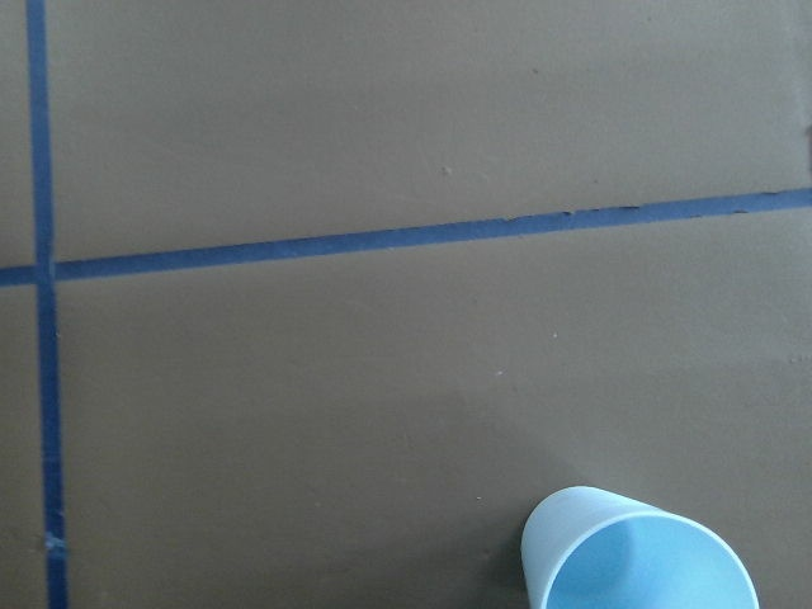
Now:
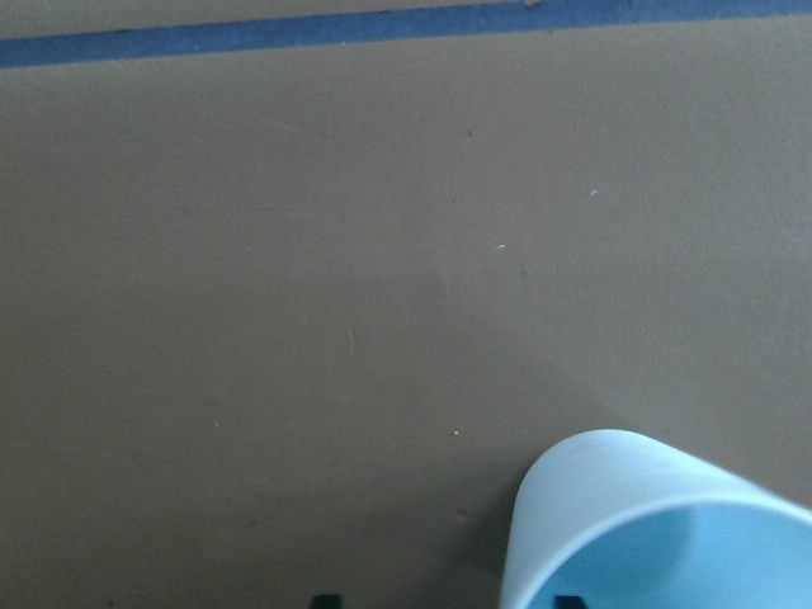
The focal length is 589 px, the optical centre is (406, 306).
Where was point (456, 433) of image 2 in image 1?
[479, 498]
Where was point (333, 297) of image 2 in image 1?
[392, 412]
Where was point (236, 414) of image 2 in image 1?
[332, 495]
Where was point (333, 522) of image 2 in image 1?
[401, 564]
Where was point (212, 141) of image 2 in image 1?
[307, 314]
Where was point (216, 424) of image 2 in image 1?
[318, 503]
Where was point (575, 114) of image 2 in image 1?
[539, 287]
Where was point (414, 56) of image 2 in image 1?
[436, 254]
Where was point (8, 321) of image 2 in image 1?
[170, 442]
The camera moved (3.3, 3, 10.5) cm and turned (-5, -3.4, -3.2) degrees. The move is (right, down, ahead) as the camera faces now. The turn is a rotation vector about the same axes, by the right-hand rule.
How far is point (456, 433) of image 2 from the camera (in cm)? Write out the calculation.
Same point in image 1: (479, 498)
Lens distortion: small
With the camera's turn undone = (479, 498) rotated by (5, 3.4, 3.2) degrees = (503, 449)
Disparity in x = 503 - 456 = 47 px
Pixels from centre = 503 - 406 = 97 px
Depth = (focal length * move right - pixels from centre * move ahead) / disparity = (589 * 3.3 - 97 * 10.5) / 47 = (1943.7 - 1018.5) / 47 = 925.2 / 47 = 19.7 cm
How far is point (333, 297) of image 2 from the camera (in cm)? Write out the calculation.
Same point in image 1: (392, 412)
Lens distortion: small
With the camera's turn undone = (392, 412) rotated by (5, 3.4, 3.2) degrees = (423, 360)
Disparity in x = 423 - 333 = 90 px
Pixels from centre = 423 - 406 = 17 px
Depth = (focal length * move right - pixels from centre * move ahead) / disparity = (589 * 3.3 - 17 * 10.5) / 90 = (1943.7 - 178.5) / 90 = 1765.2 / 90 = 19.6 cm
